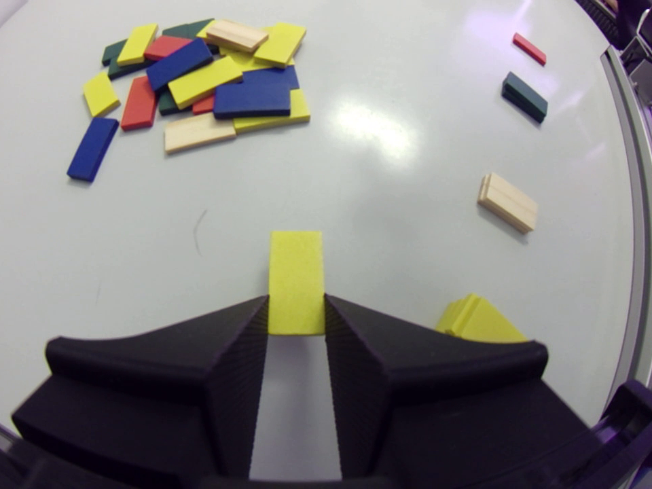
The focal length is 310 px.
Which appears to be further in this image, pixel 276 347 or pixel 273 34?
pixel 273 34

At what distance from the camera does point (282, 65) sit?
0.524ft

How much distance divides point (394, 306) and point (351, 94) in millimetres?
124

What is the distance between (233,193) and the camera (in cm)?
14.6

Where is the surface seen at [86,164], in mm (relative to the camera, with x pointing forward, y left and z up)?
(134, 137, 45)

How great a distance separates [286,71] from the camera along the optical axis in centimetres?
16.3

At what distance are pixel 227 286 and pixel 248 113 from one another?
0.090m

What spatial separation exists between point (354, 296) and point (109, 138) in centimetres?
16.5

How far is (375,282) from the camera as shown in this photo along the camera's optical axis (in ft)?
0.470

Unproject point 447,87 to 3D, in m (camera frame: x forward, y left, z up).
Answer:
(0.183, -0.088, 0.106)

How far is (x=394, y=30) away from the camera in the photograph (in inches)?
7.66

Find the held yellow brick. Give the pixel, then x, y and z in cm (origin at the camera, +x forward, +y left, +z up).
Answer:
(295, 279), at (13.3, 1.3, -1.5)

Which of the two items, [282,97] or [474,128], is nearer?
[282,97]

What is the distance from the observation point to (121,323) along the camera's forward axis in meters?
0.123

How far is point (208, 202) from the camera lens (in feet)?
0.470

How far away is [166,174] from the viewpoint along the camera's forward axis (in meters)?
0.144

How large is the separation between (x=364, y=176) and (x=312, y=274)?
0.059m
